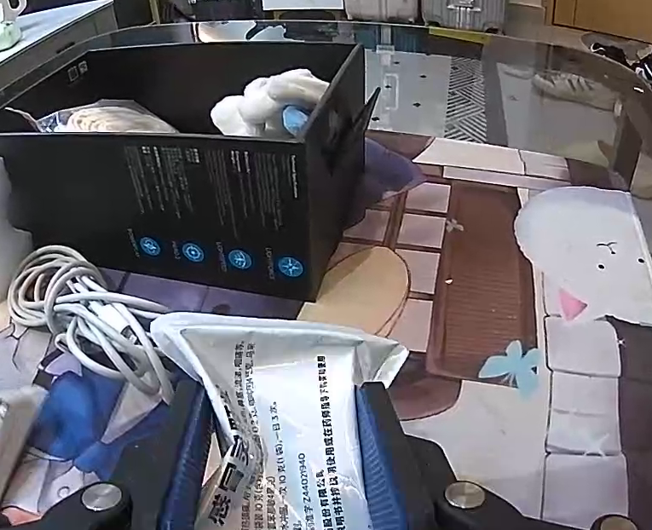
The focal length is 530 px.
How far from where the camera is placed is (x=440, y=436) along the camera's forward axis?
168mm

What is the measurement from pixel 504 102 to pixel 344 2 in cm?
175.6

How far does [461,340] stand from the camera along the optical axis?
20.0 centimetres

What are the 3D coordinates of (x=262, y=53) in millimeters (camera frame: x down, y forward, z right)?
(-116, 269, -33)

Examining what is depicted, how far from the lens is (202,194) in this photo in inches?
7.64

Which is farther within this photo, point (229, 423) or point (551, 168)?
point (551, 168)

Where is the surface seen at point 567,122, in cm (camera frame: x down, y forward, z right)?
(-10.9, 36.2, 18.7)

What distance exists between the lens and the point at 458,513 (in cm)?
7.2

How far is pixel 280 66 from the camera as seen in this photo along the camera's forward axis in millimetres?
270

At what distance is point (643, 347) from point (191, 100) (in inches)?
10.73

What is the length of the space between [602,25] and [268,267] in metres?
2.558

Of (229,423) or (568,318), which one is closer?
(229,423)

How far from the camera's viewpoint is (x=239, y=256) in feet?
0.690

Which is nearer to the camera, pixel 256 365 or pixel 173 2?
pixel 256 365

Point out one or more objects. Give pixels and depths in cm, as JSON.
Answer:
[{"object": "black box", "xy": [222, 193], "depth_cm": 19.1}, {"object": "white plush toy", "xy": [265, 104], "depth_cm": 22.8}]

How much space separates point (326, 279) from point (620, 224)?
0.167 m

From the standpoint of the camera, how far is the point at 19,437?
0.519 ft

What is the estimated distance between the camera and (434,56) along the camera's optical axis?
513 mm
